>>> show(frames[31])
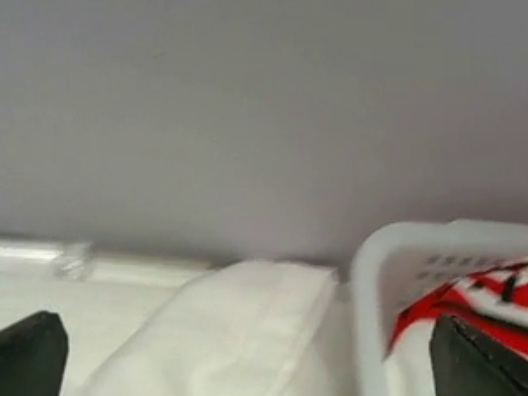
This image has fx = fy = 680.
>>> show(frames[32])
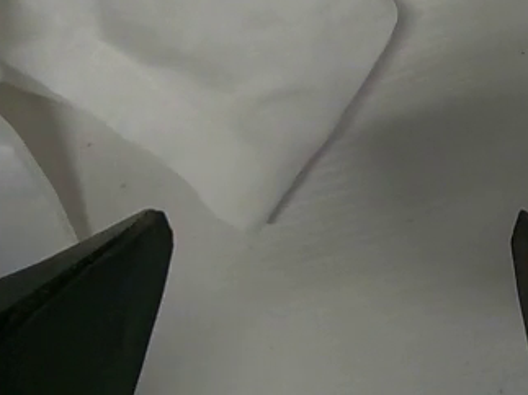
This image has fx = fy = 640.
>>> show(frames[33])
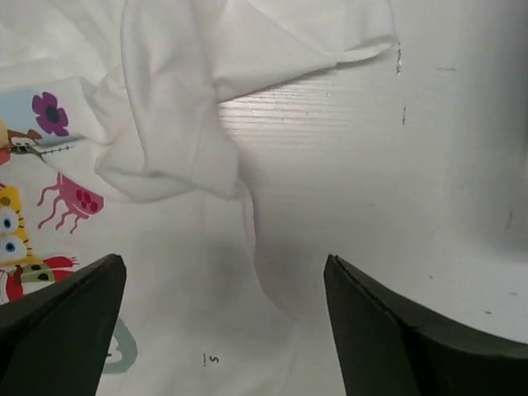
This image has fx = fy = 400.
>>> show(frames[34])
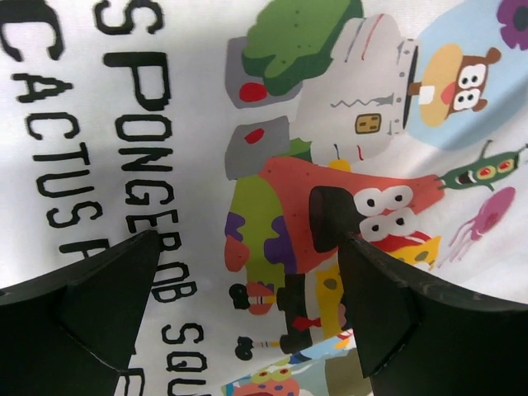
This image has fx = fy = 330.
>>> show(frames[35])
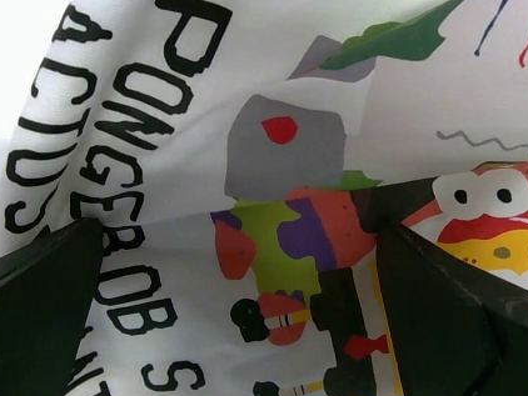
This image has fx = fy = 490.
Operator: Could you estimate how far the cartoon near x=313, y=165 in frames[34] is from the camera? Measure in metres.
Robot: It's about 0.128 m away.
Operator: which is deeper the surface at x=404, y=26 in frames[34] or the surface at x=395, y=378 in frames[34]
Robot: That would be the surface at x=404, y=26 in frames[34].
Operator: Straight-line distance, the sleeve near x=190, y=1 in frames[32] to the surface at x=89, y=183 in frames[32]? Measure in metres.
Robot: roughly 0.093 m
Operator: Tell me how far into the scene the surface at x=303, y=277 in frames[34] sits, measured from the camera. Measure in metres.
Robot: It's roughly 0.157 m from the lens.
